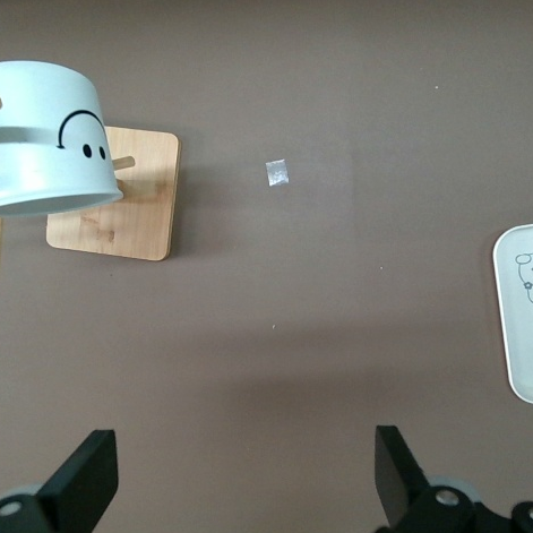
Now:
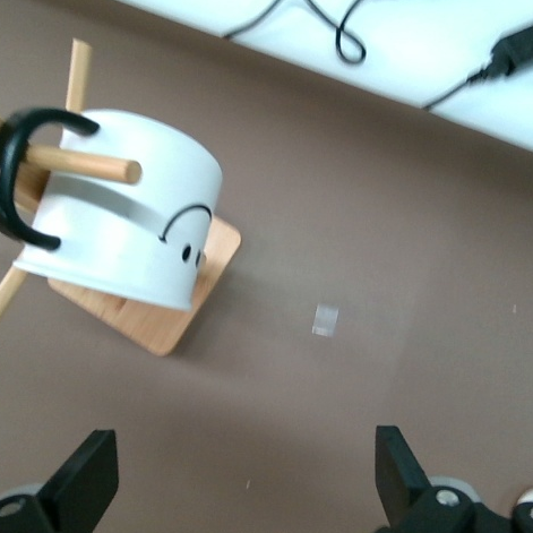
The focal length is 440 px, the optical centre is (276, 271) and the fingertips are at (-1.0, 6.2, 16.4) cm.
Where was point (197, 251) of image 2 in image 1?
[98, 147]
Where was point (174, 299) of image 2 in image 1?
[96, 187]
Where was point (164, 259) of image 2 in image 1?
[70, 161]
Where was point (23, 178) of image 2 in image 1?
out of view
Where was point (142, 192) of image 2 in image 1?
[24, 118]
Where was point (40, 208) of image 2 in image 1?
out of view
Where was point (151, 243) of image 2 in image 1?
[54, 153]
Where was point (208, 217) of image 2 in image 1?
[94, 118]
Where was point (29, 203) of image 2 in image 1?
out of view
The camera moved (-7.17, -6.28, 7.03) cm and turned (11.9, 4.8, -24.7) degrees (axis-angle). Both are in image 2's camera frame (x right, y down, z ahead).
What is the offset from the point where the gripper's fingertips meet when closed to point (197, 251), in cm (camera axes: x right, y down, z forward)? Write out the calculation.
Match in image 1: (98, 147)
Lens distortion: small
Without the rotation = (98, 147) rotated by (-11.9, -4.8, 24.7) degrees = (114, 168)
Disparity in x = 114 - 197 = -83 px
Pixels from centre = 114 - 276 = -162 px
Depth = (focal length * move right - pixels from centre * move ahead) / disparity = (440 * (-7.17) - (-162) * 7.03) / (-83) = (-3154.8 - (-1138.86)) / (-83) = -2015.94 / (-83) = 24.3 cm
Right of the camera = (x - centre x) * depth / focal length = (197 - 276) * 24.3 / 440 = -4.4 cm
Down from the camera = (y - centre y) * depth / focal length = (251 - 271) * 24.3 / 440 = -1.1 cm
Offset = (right, down, depth) - fingertips = (-4.4, -1.1, 24.3) - (-1.0, 6.2, 16.4) = (-3.4, -7.3, 7.9) cm
Would the fingertips close on that exact spot? no
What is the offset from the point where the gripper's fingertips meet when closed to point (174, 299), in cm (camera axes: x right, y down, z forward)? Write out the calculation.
Match in image 1: (96, 187)
Lens distortion: small
Without the rotation = (96, 187) rotated by (-11.9, -4.8, 24.7) degrees = (93, 200)
Disparity in y = 200 - 299 = -99 px
Pixels from centre = 200 - 271 = -71 px
Depth = (focal length * move down - pixels from centre * move ahead) / disparity = (440 * (-6.28) - (-71) * 7.03) / (-99) = (-2763.2 - (-499.13)) / (-99) = -2264.07 / (-99) = 22.9 cm
Right of the camera = (x - centre x) * depth / focal length = (174 - 276) * 22.9 / 440 = -5.3 cm
Down from the camera = (y - centre y) * depth / focal length = (299 - 271) * 22.9 / 440 = 1.5 cm
Offset = (right, down, depth) - fingertips = (-5.3, 1.5, 22.9) - (-1.0, 6.2, 16.4) = (-4.3, -4.7, 6.5) cm
Would the fingertips close on that exact spot? no
